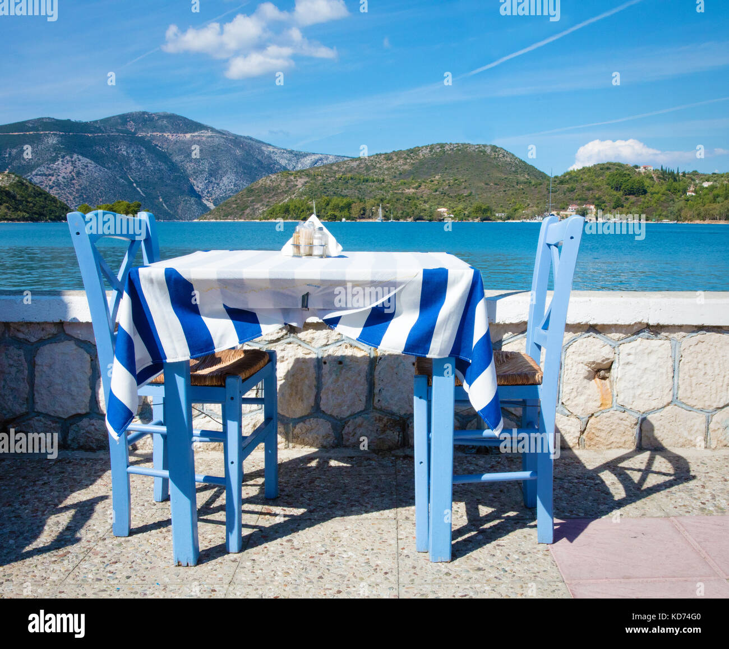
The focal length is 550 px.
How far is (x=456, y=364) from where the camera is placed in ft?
6.05

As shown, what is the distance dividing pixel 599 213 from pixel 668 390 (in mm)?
35414

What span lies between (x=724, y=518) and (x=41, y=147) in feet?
221

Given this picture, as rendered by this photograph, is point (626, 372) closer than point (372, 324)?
No

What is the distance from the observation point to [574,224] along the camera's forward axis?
5.93ft

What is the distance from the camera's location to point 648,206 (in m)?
40.2

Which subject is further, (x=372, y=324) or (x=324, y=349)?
(x=324, y=349)

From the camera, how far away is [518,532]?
6.86ft

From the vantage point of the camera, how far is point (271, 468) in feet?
7.66

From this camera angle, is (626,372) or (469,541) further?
(626,372)

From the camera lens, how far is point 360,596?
1655 mm

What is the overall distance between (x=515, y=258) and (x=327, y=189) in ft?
88.0

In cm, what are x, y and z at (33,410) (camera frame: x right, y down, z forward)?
(-172, 45, 287)

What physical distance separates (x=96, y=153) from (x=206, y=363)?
69480mm

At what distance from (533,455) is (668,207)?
154 feet

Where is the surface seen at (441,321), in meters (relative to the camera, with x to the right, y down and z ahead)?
(0.24, -0.01, 1.75)

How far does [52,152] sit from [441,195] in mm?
40177

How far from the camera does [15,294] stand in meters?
2.77

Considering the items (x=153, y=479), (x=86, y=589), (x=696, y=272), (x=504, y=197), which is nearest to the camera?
(x=86, y=589)

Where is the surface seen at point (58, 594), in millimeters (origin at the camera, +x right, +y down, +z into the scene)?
(-923, 814, 1668)

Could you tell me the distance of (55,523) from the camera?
213 cm

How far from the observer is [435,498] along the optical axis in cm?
190

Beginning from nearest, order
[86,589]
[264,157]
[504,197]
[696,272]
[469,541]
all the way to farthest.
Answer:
1. [86,589]
2. [469,541]
3. [696,272]
4. [504,197]
5. [264,157]
